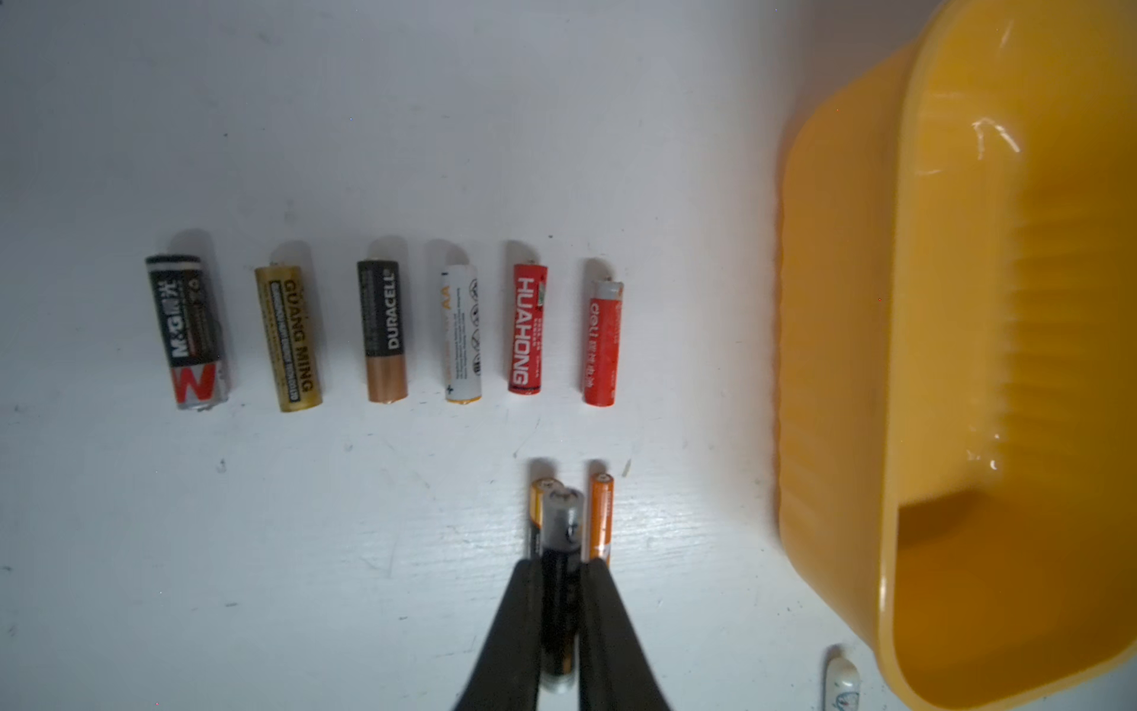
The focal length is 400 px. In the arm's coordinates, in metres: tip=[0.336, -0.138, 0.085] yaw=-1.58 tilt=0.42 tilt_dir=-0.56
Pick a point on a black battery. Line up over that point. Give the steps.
Black battery: pixel (558, 528)
Where the gripper would land: (564, 574)
Error right in the picture ~ -0.003 m
Error up in the picture ~ 0.014 m
Picture right, in the arm's axes = (cos(yaw), sin(yaw)) = (cos(-1.58), sin(-1.58)) = (-0.009, -1.000)
Picture up, in the arm's axes = (-sin(yaw), cos(yaw)) = (1.000, -0.009)
Move = error right * picture right + error up * picture up = -0.003 * (-0.009, -1.000) + 0.014 * (1.000, -0.009) = (0.014, 0.003) m
Goal = tip + move = (0.336, -0.138) + (0.014, 0.003) = (0.350, -0.135) m
Length of the move = sqrt(0.014**2 + 0.003**2) = 0.014 m
Lined up before the move (within 0.02 m)? 0.014 < 0.02, so yes
